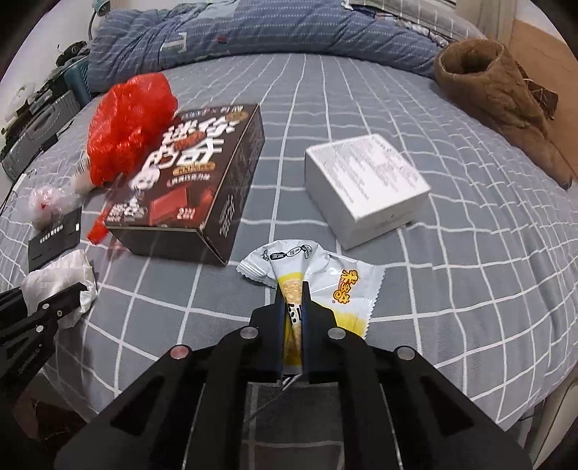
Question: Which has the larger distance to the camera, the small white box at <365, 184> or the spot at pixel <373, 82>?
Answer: For the small white box at <365, 184> versus the spot at pixel <373, 82>, the deeper object is the spot at pixel <373, 82>.

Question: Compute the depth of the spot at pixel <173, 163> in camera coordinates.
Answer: The distance between the camera and the spot at pixel <173, 163> comes out to 14.0 centimeters.

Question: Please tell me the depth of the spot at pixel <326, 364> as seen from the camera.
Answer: From the viewpoint of this photo, the spot at pixel <326, 364> is 6.3 centimeters away.

